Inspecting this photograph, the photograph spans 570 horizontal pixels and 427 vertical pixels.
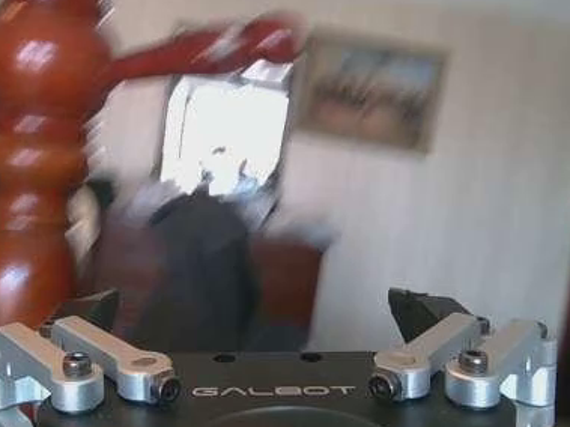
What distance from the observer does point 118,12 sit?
10.478ft

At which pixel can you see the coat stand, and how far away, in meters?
[42, 98], 0.314 meters

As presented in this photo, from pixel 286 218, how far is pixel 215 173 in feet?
1.76

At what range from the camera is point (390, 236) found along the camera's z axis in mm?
3593

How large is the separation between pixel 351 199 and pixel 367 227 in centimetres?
19.6

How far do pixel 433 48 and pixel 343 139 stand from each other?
0.74 m

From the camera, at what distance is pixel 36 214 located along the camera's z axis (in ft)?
1.09

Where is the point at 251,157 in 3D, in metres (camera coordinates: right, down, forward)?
(-0.193, -0.325, 3.374)

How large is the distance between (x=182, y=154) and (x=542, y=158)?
6.951 ft

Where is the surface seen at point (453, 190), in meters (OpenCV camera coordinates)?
(0.983, -0.145, 3.604)

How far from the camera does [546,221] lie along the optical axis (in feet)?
12.12

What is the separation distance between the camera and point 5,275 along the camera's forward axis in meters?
0.32

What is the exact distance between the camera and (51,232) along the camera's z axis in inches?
13.37

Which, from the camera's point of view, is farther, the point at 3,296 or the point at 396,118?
the point at 396,118

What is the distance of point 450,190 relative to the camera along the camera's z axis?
3.60 meters

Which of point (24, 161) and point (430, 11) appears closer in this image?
point (24, 161)

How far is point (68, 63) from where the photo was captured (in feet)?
1.03
